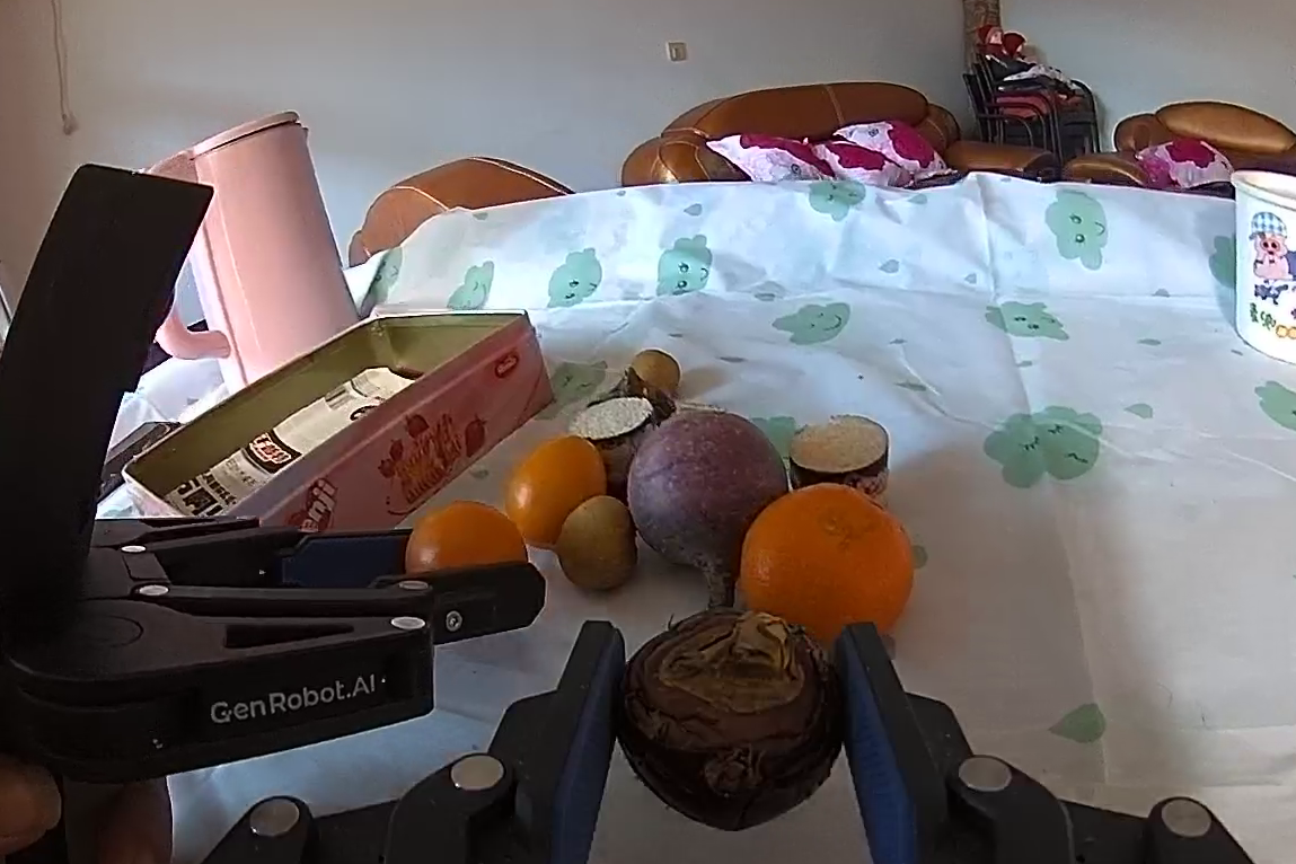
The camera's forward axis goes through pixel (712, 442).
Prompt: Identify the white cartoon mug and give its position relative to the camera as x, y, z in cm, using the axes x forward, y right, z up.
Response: (26.9, 30.0, 11.5)

